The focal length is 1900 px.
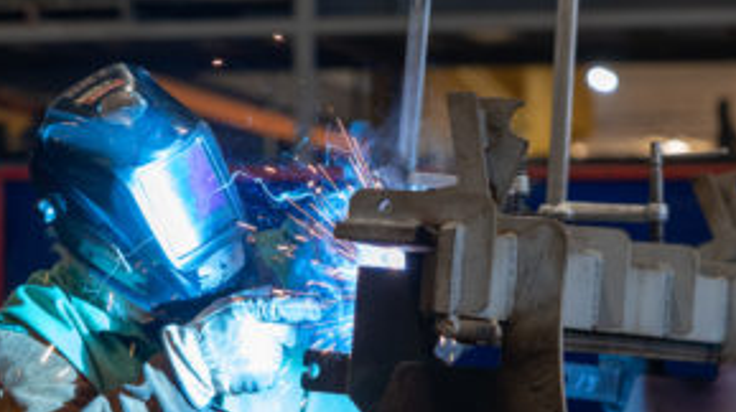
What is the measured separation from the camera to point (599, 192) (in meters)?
6.35

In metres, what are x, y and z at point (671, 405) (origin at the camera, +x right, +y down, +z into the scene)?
(0.47, 0.31, 2.92)

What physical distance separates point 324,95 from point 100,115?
20.2ft

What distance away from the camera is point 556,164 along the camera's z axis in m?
2.28

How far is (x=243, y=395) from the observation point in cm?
274

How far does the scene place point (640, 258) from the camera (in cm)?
241

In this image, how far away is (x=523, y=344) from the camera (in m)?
2.01

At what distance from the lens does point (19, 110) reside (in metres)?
11.5

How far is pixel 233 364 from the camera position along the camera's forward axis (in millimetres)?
2640

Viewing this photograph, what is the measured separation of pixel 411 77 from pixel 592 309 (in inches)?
19.6

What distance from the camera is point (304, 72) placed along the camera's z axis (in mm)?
7973

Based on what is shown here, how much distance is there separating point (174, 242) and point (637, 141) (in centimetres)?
2021

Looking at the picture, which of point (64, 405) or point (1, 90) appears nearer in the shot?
point (64, 405)

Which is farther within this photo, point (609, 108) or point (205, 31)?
point (609, 108)

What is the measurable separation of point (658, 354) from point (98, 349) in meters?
0.83

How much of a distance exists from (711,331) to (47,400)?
37.2 inches

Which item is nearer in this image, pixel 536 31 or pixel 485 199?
pixel 485 199

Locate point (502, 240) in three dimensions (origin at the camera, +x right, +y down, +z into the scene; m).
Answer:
(0.14, 0.04, 2.00)

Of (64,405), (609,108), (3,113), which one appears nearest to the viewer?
(64,405)

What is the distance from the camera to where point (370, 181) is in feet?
10.4

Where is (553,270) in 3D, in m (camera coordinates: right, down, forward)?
(0.20, 0.07, 2.00)

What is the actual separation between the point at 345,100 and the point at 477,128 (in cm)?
717

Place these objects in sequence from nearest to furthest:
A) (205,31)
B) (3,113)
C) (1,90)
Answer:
(205,31) → (1,90) → (3,113)
